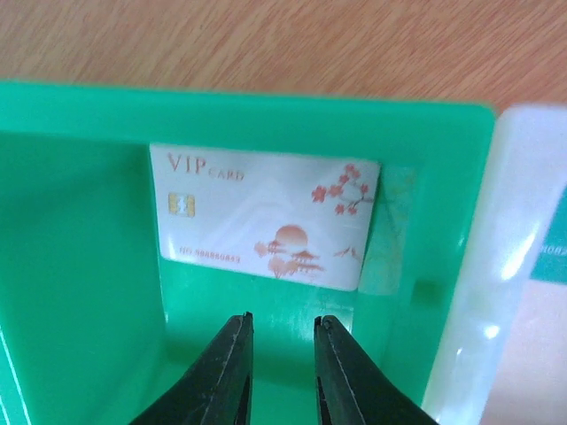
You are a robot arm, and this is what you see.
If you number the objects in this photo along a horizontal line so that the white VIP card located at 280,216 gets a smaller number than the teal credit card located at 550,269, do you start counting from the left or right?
left
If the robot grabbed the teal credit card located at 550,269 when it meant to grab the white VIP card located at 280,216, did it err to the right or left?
right
